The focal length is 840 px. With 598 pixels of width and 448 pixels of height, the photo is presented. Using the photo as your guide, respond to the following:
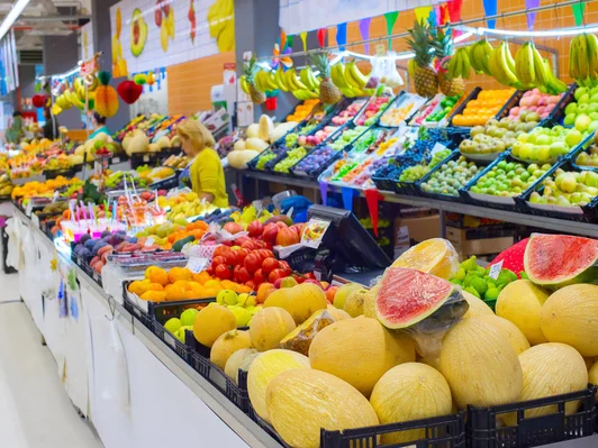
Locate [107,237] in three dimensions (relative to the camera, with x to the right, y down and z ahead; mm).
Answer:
(-1086, 76, 4772)

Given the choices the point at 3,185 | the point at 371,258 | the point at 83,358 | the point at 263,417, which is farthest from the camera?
the point at 3,185

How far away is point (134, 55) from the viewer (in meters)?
13.8

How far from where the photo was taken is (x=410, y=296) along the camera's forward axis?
1941 millimetres

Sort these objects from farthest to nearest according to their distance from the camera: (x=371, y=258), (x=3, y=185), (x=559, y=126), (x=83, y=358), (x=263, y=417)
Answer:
1. (x=3, y=185)
2. (x=559, y=126)
3. (x=83, y=358)
4. (x=371, y=258)
5. (x=263, y=417)

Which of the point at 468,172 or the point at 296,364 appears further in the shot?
the point at 468,172

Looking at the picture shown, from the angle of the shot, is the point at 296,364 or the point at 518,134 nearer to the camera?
the point at 296,364

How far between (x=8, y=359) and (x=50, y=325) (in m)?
0.60

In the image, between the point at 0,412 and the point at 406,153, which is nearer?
the point at 0,412

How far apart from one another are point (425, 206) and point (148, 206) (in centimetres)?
196

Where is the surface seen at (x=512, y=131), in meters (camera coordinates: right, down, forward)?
(1.53, -0.66, 6.06)

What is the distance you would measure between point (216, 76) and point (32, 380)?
329 inches

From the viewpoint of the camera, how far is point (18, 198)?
8469mm

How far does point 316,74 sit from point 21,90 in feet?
85.4

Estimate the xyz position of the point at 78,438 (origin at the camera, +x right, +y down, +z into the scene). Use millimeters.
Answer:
(-1229, 1195, 4687)

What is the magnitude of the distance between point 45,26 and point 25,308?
1541 centimetres

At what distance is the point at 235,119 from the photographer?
34.0 ft

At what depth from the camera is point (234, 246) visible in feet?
12.7

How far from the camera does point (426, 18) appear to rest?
22.7 feet

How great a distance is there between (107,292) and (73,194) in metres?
3.93

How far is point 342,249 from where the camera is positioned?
12.3 ft

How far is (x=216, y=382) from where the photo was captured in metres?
2.36

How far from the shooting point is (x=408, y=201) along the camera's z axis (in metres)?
6.21
